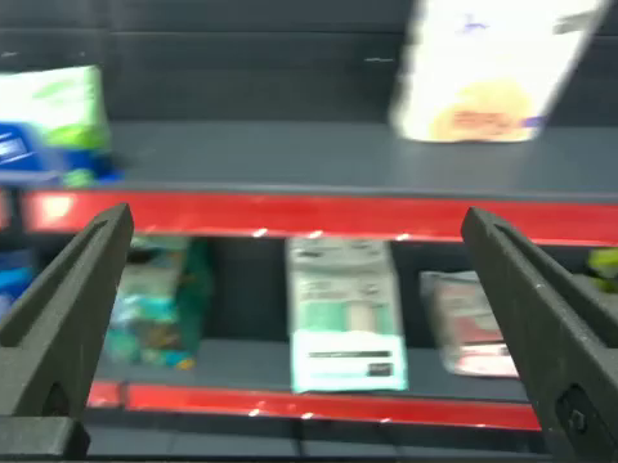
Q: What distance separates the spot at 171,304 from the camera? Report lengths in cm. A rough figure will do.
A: 61 cm
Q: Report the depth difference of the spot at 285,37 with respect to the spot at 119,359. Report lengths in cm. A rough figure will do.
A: -13 cm
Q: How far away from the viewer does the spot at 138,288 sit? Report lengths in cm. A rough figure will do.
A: 60 cm
